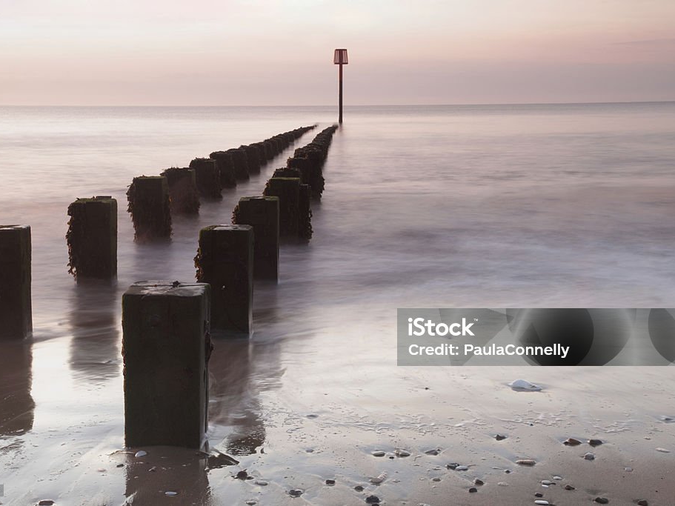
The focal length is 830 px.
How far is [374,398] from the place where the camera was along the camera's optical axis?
4031 millimetres

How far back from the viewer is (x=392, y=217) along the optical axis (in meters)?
13.0

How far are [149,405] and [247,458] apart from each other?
17.3 inches

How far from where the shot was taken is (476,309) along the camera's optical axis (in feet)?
20.8

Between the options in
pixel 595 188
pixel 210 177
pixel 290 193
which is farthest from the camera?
pixel 595 188

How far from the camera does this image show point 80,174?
21.7 metres

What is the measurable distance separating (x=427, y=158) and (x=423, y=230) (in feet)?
59.5

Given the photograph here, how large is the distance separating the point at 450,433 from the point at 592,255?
6.29 m

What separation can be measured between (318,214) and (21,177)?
35.0 feet

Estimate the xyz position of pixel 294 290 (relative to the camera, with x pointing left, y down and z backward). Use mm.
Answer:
(357, 308, -6901)

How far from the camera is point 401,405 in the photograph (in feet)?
12.9

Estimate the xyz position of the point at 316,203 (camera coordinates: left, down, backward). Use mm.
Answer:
(370, -853, -14285)

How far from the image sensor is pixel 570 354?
4884 mm

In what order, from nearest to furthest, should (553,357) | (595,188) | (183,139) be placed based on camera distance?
1. (553,357)
2. (595,188)
3. (183,139)

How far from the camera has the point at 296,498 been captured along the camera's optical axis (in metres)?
2.95

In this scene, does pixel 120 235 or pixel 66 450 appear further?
pixel 120 235

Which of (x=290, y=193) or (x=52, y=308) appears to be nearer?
(x=52, y=308)

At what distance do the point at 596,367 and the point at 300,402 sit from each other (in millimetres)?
1729

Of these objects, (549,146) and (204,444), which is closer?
(204,444)

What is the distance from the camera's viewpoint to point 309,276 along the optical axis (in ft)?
24.9

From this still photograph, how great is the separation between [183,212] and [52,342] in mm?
6652

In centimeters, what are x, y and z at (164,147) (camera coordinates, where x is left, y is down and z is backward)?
(780, -474, -3731)

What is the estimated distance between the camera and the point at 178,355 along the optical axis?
3189 mm
